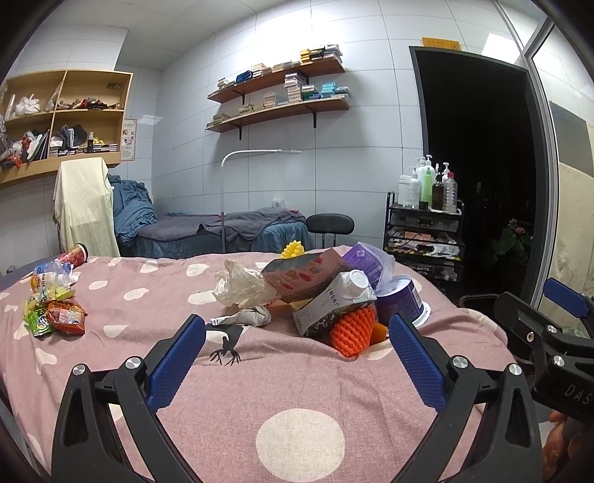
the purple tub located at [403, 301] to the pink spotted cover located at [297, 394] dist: 19 cm
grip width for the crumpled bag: 9 cm
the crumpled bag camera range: 29 cm
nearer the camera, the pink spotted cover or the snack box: the pink spotted cover
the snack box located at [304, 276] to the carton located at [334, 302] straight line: 5 cm
